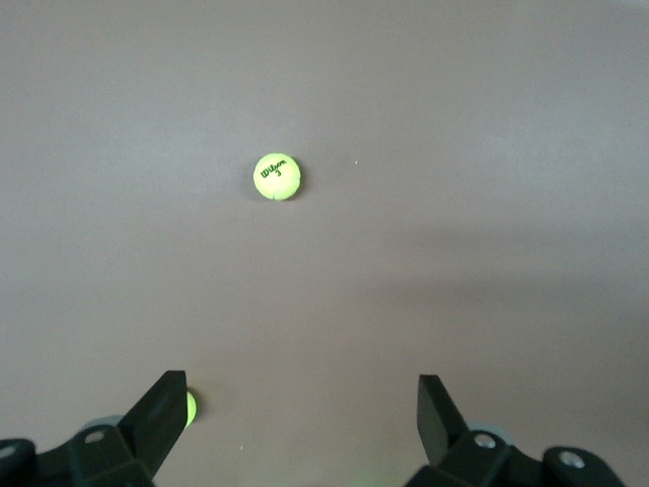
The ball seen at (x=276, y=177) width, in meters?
About 0.067 m, judging by the image.

